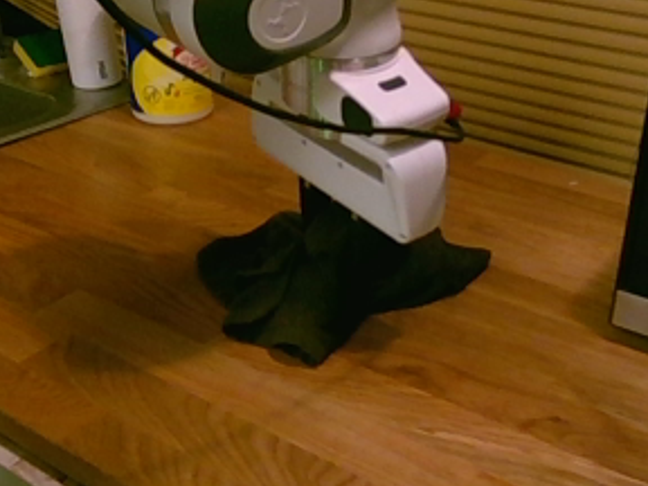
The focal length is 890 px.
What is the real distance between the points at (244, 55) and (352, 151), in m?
0.141
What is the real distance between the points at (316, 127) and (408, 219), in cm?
9.9
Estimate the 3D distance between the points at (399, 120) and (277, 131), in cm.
15.9
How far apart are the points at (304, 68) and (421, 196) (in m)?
0.118
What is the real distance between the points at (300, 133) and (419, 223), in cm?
13.2
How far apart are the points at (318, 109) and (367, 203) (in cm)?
7.8
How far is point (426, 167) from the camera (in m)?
0.601
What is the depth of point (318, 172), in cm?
68.3
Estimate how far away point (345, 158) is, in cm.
65.1
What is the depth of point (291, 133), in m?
0.694
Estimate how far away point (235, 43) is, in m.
0.515
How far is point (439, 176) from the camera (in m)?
0.611
